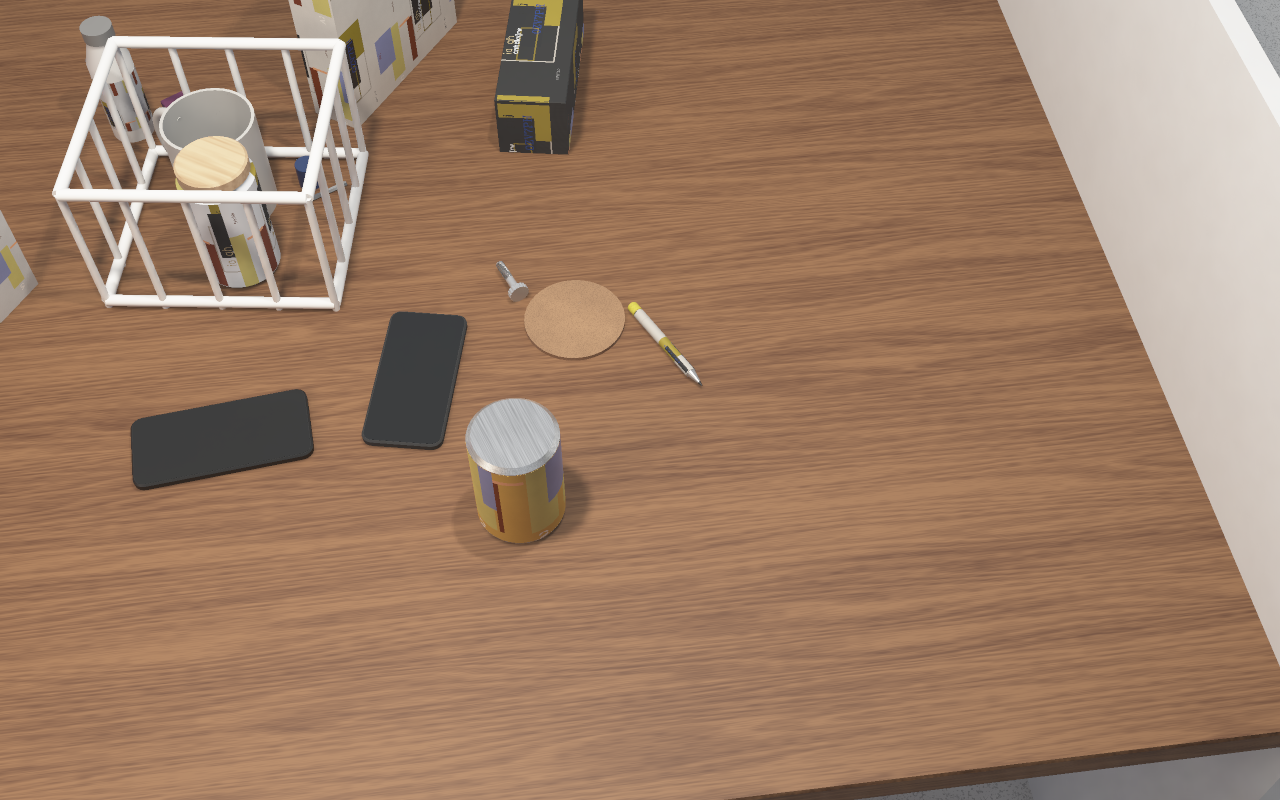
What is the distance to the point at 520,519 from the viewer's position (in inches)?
45.44

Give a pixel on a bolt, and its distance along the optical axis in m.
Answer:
(515, 287), 1.329 m

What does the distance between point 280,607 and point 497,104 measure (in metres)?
0.54

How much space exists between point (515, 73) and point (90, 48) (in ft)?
1.34

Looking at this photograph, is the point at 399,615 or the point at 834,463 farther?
the point at 834,463

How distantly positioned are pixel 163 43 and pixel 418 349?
1.234 feet

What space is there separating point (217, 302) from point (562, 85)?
0.39m

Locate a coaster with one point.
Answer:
[574,320]

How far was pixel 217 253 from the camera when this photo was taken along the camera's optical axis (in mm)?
1309

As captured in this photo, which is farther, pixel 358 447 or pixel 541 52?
pixel 541 52

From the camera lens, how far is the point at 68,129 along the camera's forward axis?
1481mm

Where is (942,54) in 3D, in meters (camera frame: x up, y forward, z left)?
(0.372, 1.548, -0.326)

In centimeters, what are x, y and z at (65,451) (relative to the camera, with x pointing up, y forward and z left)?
(-4.5, 124.4, 49.7)

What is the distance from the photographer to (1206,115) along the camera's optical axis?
1.15 m

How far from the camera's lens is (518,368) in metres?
1.30

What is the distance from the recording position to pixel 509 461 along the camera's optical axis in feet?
3.62

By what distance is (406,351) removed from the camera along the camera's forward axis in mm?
1298

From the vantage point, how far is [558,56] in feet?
4.73

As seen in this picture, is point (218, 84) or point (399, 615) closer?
point (399, 615)
